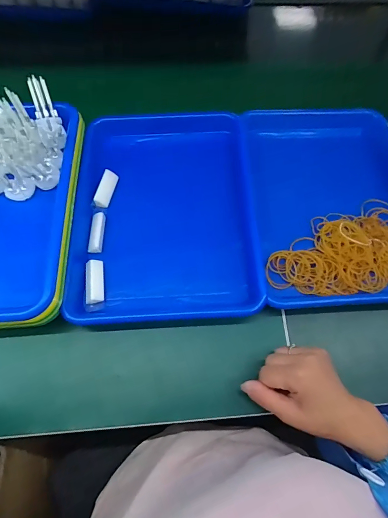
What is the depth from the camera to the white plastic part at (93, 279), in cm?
39.1
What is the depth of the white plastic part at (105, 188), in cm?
45.4
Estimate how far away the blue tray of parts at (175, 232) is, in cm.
44.6
